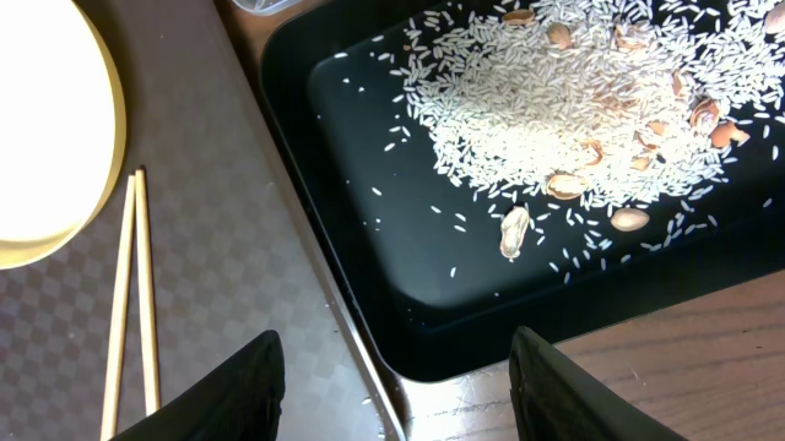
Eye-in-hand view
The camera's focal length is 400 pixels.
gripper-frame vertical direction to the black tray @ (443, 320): down
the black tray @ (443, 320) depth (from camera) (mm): 231
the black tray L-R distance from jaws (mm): right: 31
